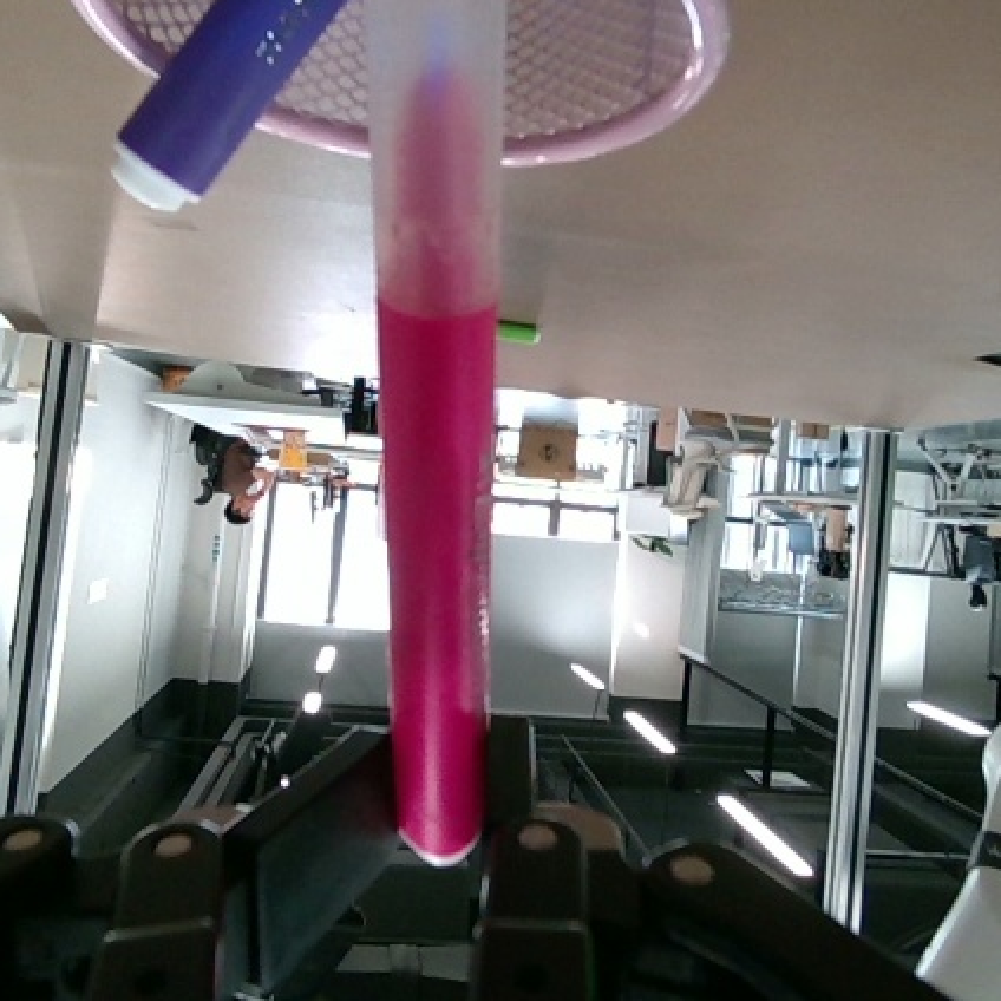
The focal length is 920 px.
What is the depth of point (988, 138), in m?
0.347
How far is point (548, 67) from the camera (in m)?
0.167
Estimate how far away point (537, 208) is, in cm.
48.8
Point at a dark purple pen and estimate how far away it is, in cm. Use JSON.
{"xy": [279, 20], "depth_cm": 13.3}
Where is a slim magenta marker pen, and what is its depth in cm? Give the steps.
Position in the image: (437, 435)
Edges: (381, 422), (494, 422)
Apparent span = 494 - 381 = 113 px
Real span ≈ 1.4 cm
Distance = focal length · real span / apparent span = 920 · 1.4 / 113 = 11.4 cm
